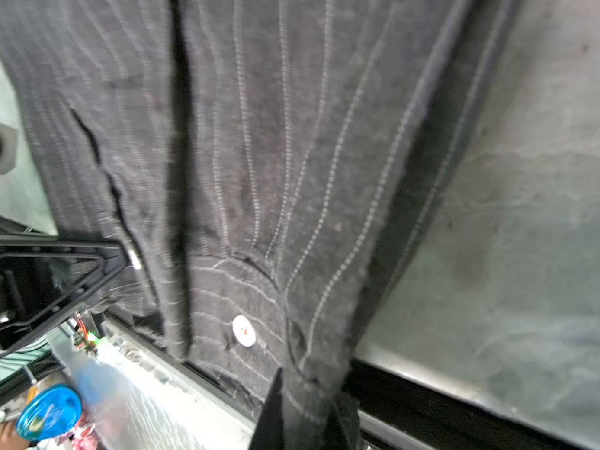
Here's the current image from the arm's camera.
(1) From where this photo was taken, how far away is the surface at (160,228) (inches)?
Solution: 5.4 in.
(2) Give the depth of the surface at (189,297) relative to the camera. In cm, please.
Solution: 16.5 cm.
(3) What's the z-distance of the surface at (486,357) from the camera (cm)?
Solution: 8.9 cm.
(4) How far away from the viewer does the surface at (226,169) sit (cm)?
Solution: 10.2 cm.
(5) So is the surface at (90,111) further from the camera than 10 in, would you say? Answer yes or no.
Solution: No.
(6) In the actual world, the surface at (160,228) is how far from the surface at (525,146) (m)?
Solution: 0.138 m.
